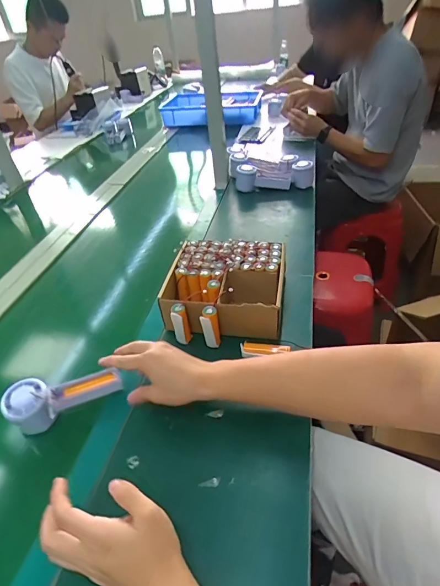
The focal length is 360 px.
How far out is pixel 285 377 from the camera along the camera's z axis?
0.42 metres

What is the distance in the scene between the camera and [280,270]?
0.62 m

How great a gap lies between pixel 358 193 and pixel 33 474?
1456mm

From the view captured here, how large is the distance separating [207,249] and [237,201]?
1.475ft

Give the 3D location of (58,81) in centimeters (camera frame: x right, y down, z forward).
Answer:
(-92.1, -120.3, 206.7)

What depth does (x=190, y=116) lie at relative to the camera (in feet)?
5.64

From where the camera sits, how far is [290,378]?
416mm

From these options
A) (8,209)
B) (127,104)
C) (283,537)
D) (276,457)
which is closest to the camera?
(283,537)

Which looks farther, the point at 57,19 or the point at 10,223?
the point at 57,19

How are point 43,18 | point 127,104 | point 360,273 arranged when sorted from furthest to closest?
point 127,104, point 43,18, point 360,273

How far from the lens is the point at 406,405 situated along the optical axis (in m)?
0.36

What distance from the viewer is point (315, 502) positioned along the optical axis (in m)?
0.59

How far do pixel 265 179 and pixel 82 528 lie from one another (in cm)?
90.5

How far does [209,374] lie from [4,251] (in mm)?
1274

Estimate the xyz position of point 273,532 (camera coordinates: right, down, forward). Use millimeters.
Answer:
(59, 264, 401)

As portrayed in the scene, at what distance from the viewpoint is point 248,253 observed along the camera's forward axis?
65.3 centimetres

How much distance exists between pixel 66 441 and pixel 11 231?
1114mm

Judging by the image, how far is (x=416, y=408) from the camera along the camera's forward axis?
1.181ft

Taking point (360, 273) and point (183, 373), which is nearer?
point (183, 373)

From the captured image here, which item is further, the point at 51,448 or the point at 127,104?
the point at 127,104

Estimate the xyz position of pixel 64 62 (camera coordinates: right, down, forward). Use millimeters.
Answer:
(-863, -1278, 2011)

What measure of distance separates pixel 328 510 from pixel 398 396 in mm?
317

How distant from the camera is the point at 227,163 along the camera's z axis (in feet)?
3.61
